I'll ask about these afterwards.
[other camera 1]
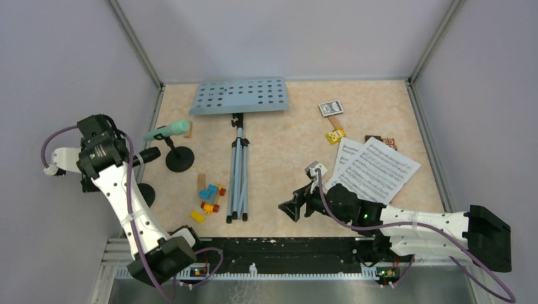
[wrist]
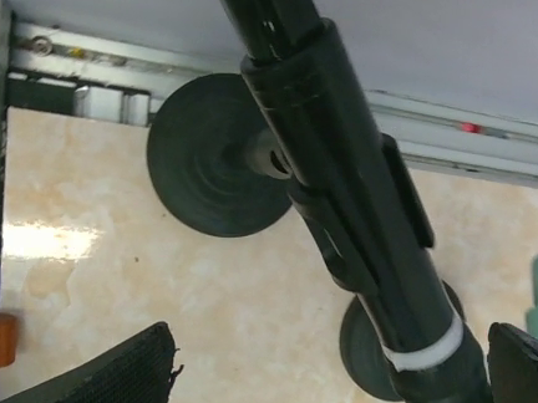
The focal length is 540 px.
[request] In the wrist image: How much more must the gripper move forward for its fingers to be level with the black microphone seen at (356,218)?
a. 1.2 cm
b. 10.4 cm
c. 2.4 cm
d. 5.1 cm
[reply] d
